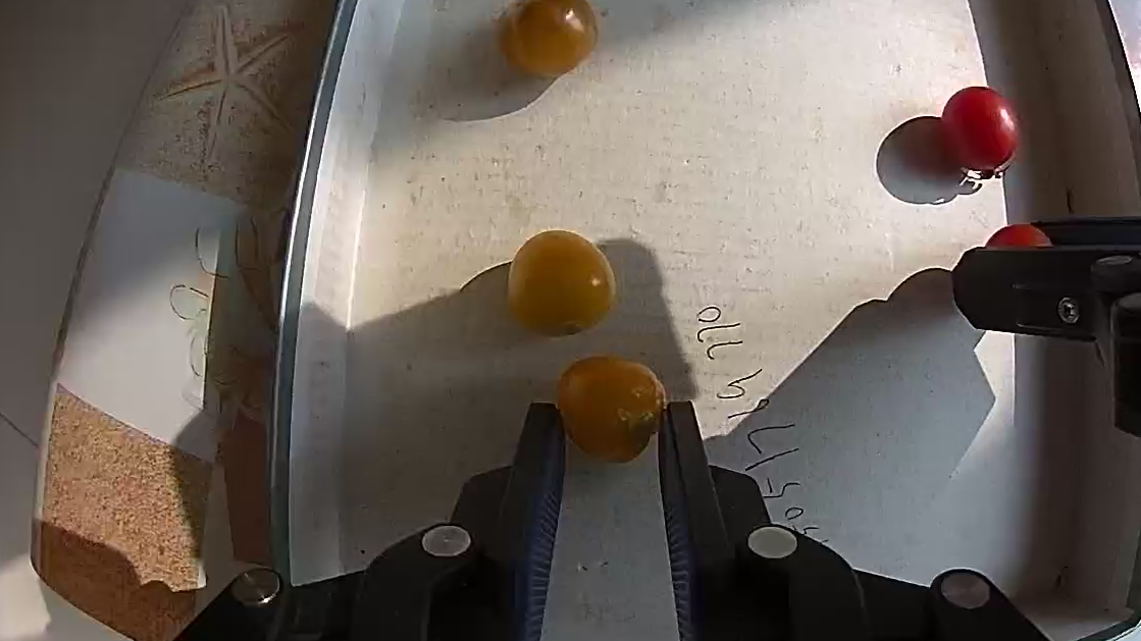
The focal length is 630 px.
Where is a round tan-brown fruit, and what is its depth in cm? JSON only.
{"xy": [564, 287], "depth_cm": 12.3}
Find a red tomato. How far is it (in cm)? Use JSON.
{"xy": [977, 122], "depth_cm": 13.7}
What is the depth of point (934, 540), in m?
0.135
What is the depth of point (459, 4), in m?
0.153
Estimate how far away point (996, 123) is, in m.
0.136
